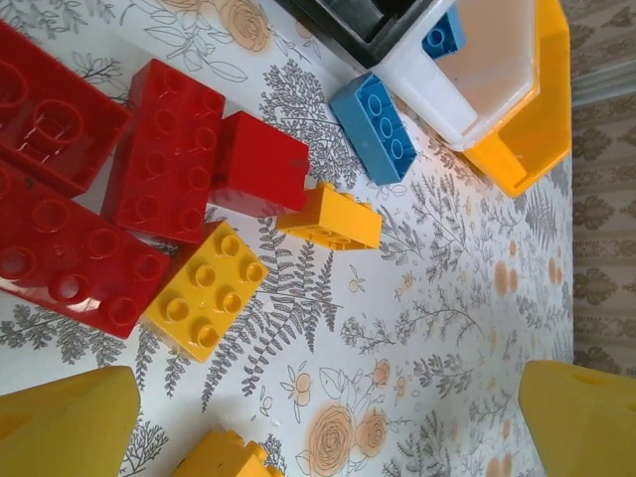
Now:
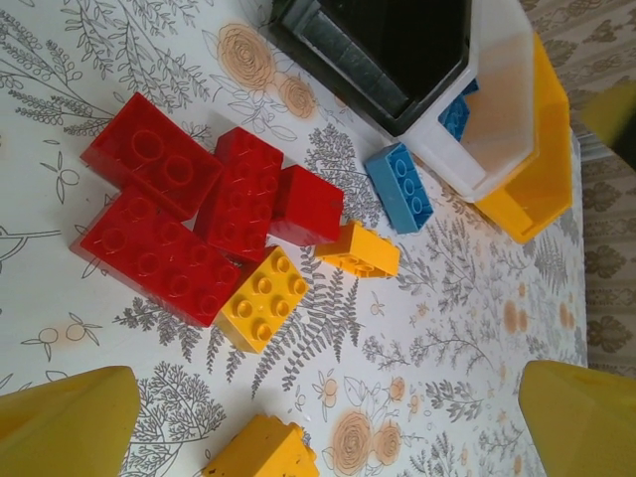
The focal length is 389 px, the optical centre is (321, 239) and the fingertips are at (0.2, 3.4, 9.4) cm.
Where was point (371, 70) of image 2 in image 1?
out of view
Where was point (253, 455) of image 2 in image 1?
out of view
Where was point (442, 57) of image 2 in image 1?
out of view
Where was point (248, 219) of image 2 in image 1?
[177, 188]
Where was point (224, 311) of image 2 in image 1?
[149, 315]
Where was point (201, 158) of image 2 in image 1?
[95, 103]
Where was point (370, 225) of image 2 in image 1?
[345, 186]
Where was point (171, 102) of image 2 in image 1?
[52, 23]
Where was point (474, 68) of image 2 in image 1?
out of view
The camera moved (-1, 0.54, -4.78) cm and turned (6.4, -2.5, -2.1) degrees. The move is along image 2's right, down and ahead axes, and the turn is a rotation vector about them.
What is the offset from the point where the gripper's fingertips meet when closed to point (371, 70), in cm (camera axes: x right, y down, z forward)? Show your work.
Same point in image 1: out of view, so can't triangulate
Depth by eye ≈ 24.5 cm
Right of the camera = (x − centre x) × depth ÷ focal length = (371 − 321) × 24.5 ÷ 389 = 3.1 cm
Down from the camera = (y − centre y) × depth ÷ focal length = (70 − 239) × 24.5 ÷ 389 = -10.6 cm
Offset = (right, down, depth) − fingertips = (3.1, -10.6, 24.5) − (0.2, 3.4, 9.4) = (2.9, -14.0, 15.1) cm
Is that point where the fingertips would close? no
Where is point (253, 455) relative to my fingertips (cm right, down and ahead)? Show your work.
Same point in image 1: out of view, so can't triangulate
Depth by eye ≈ 18.0 cm
Right of the camera = (x − centre x) × depth ÷ focal length = (253 − 321) × 18.0 ÷ 389 = -3.1 cm
Down from the camera = (y − centre y) × depth ÷ focal length = (455 − 239) × 18.0 ÷ 389 = 10.0 cm
Offset = (right, down, depth) − fingertips = (-3.1, 10.0, 18.0) − (0.2, 3.4, 9.4) = (-3.3, 6.6, 8.6) cm
Is that point where the fingertips would close? no
